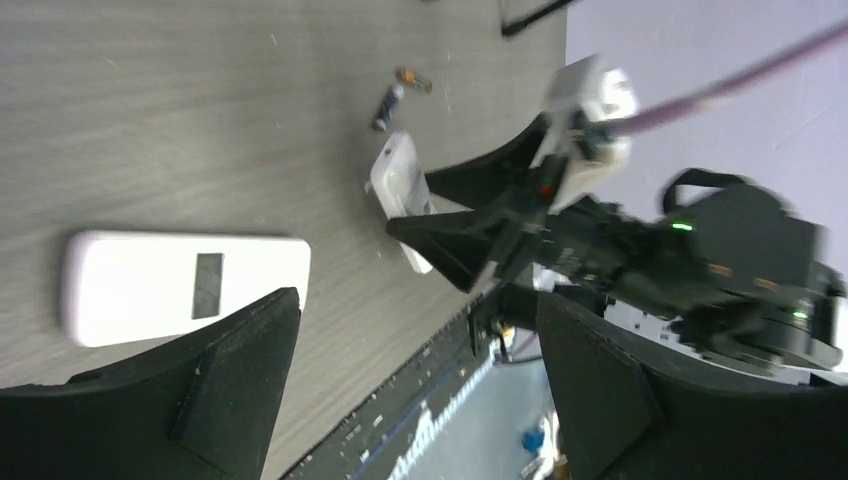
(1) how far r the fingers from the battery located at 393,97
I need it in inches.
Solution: 10.0
